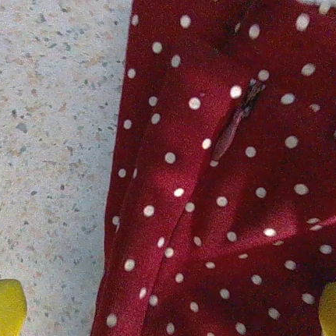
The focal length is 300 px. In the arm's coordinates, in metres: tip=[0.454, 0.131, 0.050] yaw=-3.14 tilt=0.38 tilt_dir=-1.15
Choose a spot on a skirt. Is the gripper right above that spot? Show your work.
Skirt: at (267, 194)
Spot straight below the gripper: (177, 277)
Error right in the image ≈ 0.029 m
Error up in the image ≈ 0.032 m
Image right, in the arm's axes = (cos(yaw), sin(yaw)) = (cos(-3.14), sin(-3.14)) = (-1.000, -0.002)
Image up, in the arm's axes = (-sin(yaw), cos(yaw)) = (0.002, -1.000)
Move = error right * image right + error up * image up = 0.029 * (-1.000, -0.002) + 0.032 * (0.002, -1.000) = (-0.029, -0.032) m
Goal = tip + move = (0.454, 0.131) + (-0.029, -0.032) = (0.425, 0.099) m
Distance to move = sqrt((-0.029)^2 + (-0.032)^2) = 0.043 m
Lined up (within 0.02 m)? 0.043 >= 0.02, so no
